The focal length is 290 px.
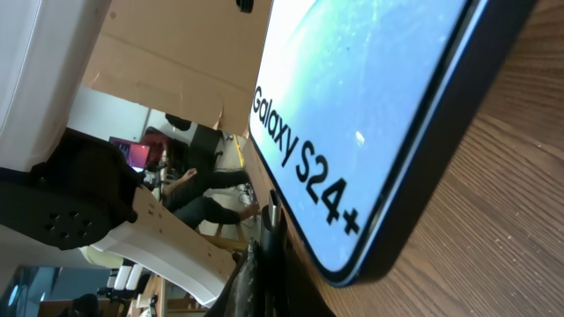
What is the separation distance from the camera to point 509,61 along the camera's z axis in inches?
11.82

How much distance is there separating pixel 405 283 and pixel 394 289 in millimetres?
20

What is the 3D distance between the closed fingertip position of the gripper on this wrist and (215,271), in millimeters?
304

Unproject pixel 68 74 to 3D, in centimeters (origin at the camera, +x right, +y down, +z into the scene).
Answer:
(-14.9, -5.9, 19.9)

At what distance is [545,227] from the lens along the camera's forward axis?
0.800ft

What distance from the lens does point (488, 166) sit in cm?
29.4

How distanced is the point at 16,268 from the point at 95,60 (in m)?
4.273

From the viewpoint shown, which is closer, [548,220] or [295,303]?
[295,303]

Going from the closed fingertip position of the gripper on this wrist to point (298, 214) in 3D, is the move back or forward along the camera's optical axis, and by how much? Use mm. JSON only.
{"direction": "back", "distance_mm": 33}

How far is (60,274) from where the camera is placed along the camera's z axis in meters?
3.688

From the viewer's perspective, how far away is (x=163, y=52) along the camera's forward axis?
0.794 meters

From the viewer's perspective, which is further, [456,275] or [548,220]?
[456,275]

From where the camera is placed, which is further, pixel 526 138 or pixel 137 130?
pixel 137 130

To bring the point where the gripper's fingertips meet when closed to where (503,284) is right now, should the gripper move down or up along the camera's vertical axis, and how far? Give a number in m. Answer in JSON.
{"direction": "down", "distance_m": 0.082}

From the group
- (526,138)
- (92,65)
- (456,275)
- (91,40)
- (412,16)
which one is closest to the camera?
(412,16)

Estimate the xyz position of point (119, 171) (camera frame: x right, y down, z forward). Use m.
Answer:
(-0.166, 0.014, 0.295)

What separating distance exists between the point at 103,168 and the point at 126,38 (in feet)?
2.093

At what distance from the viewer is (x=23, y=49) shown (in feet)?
0.603

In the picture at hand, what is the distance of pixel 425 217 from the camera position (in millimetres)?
341

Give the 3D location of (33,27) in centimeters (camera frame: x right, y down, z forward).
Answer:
(-15.5, -8.2, 17.9)

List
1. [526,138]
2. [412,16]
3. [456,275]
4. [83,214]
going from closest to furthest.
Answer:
[412,16] < [83,214] < [526,138] < [456,275]

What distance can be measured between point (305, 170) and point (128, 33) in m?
0.875

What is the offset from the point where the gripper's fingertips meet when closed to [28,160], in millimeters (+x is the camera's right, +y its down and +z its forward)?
(-195, -32, 125)

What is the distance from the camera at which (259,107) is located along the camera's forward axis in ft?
0.320

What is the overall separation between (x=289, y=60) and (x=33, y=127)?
22.6 cm

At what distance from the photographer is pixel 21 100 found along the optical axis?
198mm
